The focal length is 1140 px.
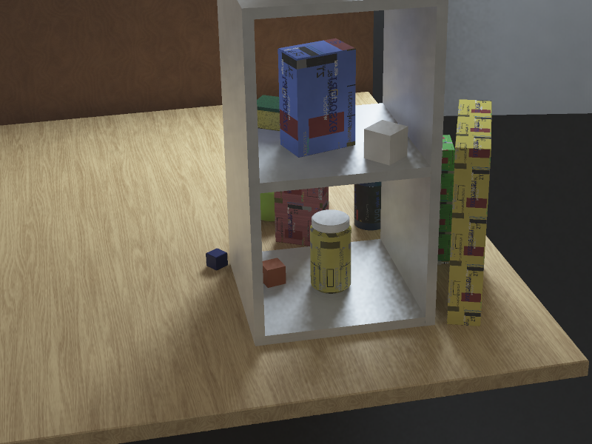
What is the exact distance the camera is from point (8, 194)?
7.730 ft

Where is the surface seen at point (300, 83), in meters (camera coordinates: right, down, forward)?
(0.006, -0.210, 1.731)

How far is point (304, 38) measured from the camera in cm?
278.0

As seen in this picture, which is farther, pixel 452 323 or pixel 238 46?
pixel 452 323

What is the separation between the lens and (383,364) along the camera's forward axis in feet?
5.797

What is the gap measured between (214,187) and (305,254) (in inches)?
15.16

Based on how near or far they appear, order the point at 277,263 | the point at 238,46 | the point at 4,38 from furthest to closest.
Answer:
1. the point at 4,38
2. the point at 277,263
3. the point at 238,46

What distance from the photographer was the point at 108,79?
272.0 cm

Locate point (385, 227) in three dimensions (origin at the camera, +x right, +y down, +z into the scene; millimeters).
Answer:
(162, 10, 2062)

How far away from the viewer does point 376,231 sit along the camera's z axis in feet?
7.143

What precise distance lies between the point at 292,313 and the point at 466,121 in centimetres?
41.9

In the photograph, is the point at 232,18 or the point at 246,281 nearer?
the point at 232,18

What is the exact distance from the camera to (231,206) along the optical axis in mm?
1960

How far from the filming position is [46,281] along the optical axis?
79.66 inches

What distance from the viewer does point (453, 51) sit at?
5.052 metres

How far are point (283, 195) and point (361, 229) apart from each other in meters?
0.183

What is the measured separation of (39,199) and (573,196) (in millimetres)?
2601
